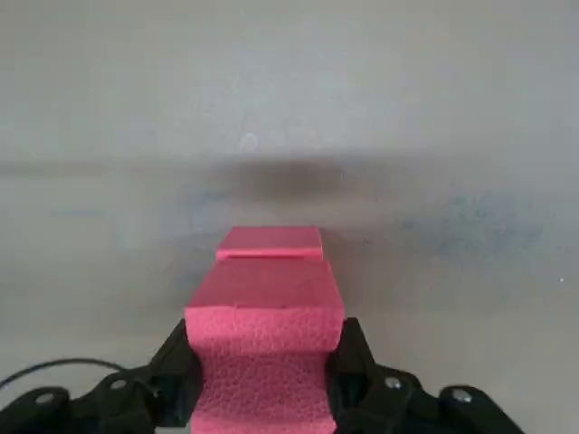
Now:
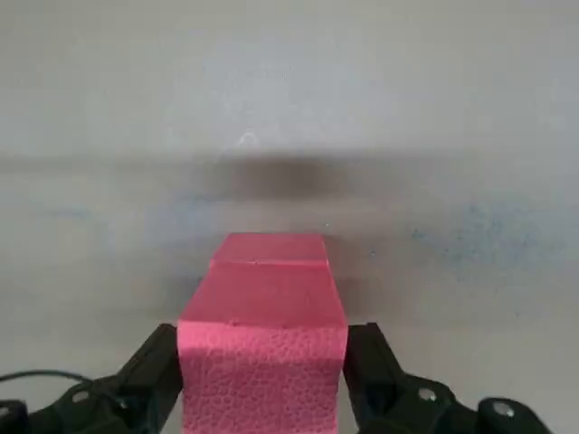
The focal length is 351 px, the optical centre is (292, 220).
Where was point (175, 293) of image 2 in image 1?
[185, 286]
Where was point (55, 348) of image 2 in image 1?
[78, 339]
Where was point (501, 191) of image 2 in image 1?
[487, 184]
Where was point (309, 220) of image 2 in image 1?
[307, 216]
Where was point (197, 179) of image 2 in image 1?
[203, 180]
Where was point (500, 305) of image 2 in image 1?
[490, 292]
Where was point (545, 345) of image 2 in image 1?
[533, 329]
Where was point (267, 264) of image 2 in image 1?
[266, 256]
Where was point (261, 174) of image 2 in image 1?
[261, 175]
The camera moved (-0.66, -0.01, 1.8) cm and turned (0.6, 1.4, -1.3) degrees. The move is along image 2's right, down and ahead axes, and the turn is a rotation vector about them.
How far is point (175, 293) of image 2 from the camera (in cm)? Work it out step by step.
In image 1: (185, 286)
Lens distortion: small
Corrected for the turn = (185, 286) rotated by (-0.6, -1.4, 1.3) degrees = (174, 288)
Disparity in y = 288 - 293 = -5 px, too small to triangulate
Depth ≈ 24.4 cm
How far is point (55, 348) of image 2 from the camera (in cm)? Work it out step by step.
In image 1: (78, 339)
Lens distortion: small
Corrected for the turn = (78, 339) rotated by (-0.6, -1.4, 1.3) degrees = (62, 340)
Disparity in y = 340 - 348 = -8 px, too small to triangulate
Depth ≈ 25.3 cm
